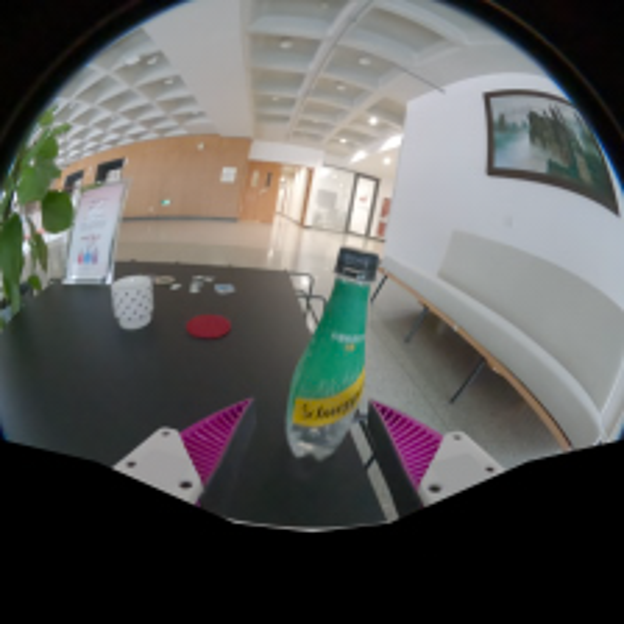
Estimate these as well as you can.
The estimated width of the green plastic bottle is 4.7 cm.
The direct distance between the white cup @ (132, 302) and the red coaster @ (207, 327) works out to 16.0 cm.
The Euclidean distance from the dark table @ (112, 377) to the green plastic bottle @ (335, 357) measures 32.2 cm.
